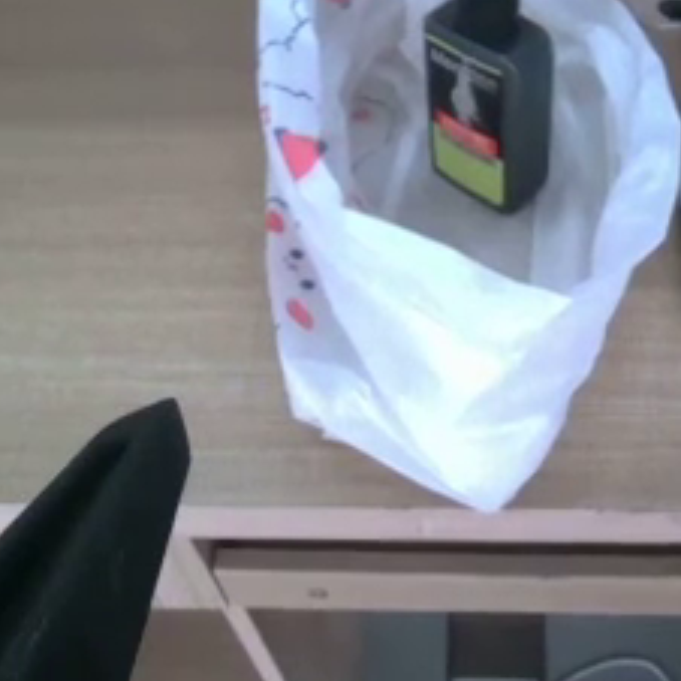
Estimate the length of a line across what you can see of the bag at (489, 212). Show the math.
Physical size: about 20.0 cm
Edges: (266, 212), (670, 212)
Apparent size = 670 - 266 = 404 px
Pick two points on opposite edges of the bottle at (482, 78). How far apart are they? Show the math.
Physical size: about 6.5 cm
Edges: (426, 78), (552, 78)
Apparent size = 552 - 426 = 126 px
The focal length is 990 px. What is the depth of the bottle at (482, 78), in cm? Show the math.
Distance from the camera = focal length * physical size / apparent size = 990 * 6.5 / 126 = 51.1 cm
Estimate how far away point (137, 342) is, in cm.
49.8
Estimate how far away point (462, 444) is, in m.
0.397
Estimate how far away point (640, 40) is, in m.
0.510
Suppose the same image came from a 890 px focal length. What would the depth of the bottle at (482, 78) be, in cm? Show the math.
Distance from the camera = focal length * physical size / apparent size = 890 * 6.5 / 126 = 45.9 cm
